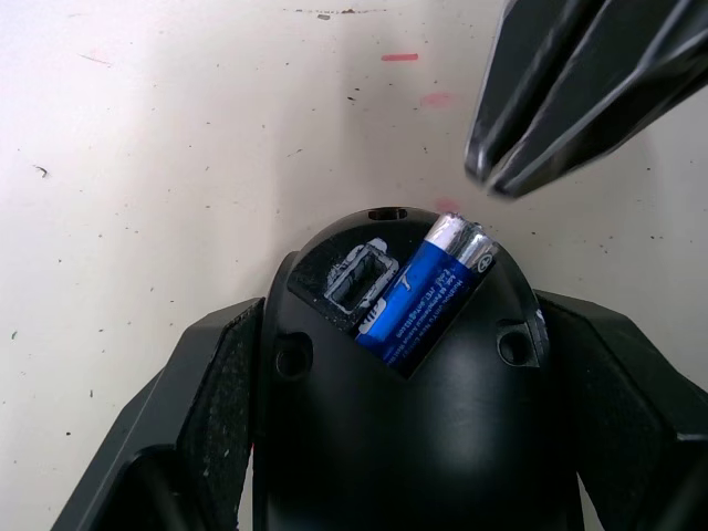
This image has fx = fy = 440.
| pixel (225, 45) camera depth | 14 cm |
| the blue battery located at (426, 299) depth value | 8 cm |
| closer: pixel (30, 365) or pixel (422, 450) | pixel (422, 450) |
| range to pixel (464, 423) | 7 cm |
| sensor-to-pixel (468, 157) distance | 7 cm |
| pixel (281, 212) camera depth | 12 cm |
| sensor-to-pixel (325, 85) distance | 13 cm |
